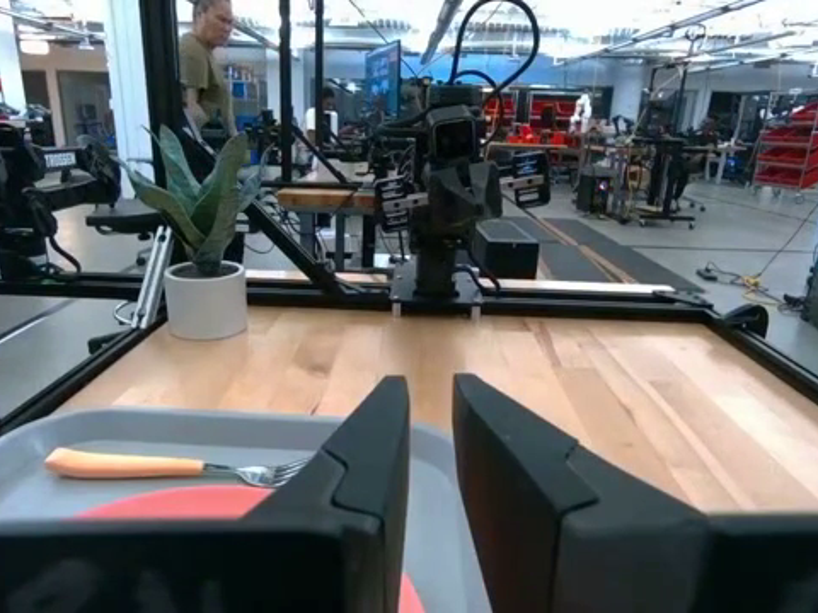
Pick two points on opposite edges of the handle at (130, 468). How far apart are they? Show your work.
Actual size ≈ 11.1 cm
Edges: (46, 461), (201, 474)
Apparent size = √((201 − 46)² + (474 − 461)²) = 156 px
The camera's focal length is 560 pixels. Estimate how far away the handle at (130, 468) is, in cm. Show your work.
Depth = focal length × actual size ÷ apparent size = 560 × 11.1 ÷ 156 = 39.8 cm
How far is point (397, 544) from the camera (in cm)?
7.0
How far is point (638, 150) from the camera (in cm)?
489.6
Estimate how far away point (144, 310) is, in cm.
69.4
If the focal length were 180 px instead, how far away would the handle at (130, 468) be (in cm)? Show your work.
Depth = focal length × actual size ÷ apparent size = 180 × 11.1 ÷ 156 = 12.8 cm
